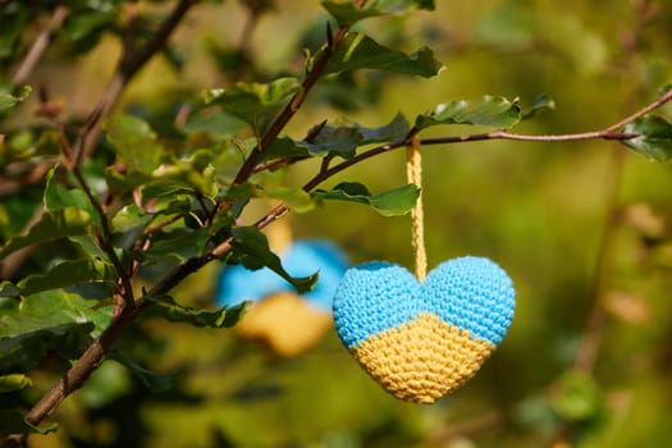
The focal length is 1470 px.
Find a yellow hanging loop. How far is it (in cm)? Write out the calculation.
Location: (417, 208)
Endpoints: (414, 136), (421, 282)
Apparent size = √((421 - 414)² + (282 - 136)²) = 146 px
Physical size ≈ 6.2 cm
Distance = focal length · physical size / apparent size = 1470 · 6.2 / 146 = 62.4 cm
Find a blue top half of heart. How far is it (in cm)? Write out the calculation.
Location: (437, 296)
Endpoints: (334, 302), (513, 295)
Apparent size = √((513 - 334)² + (302 - 295)²) = 179 px
Physical size ≈ 7.4 cm
Distance = focal length · physical size / apparent size = 1470 · 7.4 / 179 = 60.8 cm
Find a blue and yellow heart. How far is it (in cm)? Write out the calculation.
Location: (424, 323)
Endpoints: (338, 334), (512, 311)
Apparent size = √((512 - 338)² + (334 - 311)²) = 176 px
Physical size ≈ 7.2 cm
Distance = focal length · physical size / apparent size = 1470 · 7.2 / 176 = 60.1 cm
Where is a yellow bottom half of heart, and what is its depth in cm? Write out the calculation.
Location: (423, 359)
Endpoints: (359, 361), (494, 348)
Apparent size = √((494 - 359)² + (361 - 348)²) = 136 px
Physical size ≈ 5.6 cm
Distance = focal length · physical size / apparent size = 1470 · 5.6 / 136 = 60.5 cm
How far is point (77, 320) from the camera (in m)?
0.579
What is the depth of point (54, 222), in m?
0.520
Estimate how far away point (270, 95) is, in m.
0.533
